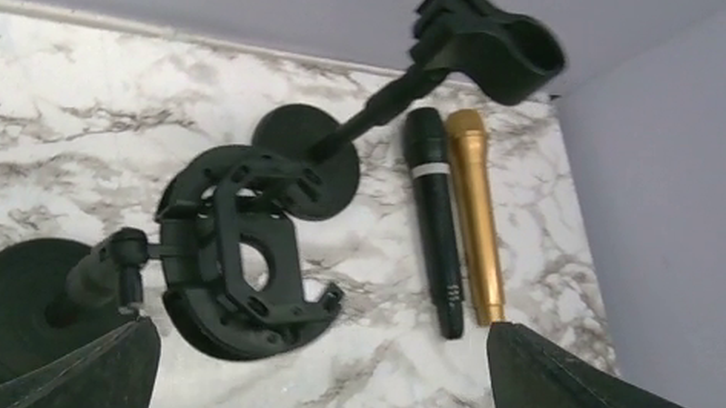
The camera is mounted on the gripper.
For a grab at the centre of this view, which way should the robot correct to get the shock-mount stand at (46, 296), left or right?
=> left
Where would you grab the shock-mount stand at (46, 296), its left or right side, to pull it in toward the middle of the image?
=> right
